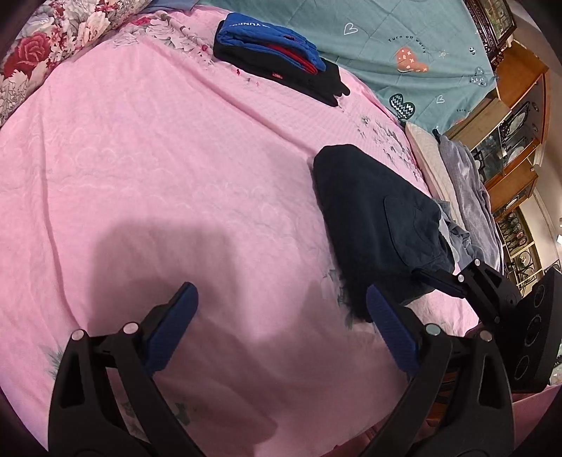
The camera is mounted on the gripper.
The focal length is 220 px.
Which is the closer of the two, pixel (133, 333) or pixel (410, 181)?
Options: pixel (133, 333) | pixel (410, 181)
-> pixel (133, 333)
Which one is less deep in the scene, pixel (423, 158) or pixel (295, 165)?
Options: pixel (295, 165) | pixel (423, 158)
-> pixel (295, 165)
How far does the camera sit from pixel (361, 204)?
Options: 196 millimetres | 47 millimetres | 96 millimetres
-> 196 millimetres
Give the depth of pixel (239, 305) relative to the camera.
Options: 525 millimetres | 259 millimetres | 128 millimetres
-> 128 millimetres
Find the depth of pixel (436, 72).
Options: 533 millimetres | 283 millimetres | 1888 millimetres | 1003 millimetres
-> 533 millimetres
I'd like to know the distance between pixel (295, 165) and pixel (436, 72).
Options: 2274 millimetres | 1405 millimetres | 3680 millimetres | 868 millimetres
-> 868 millimetres
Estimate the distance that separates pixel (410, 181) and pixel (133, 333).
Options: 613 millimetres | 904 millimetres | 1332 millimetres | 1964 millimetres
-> 613 millimetres
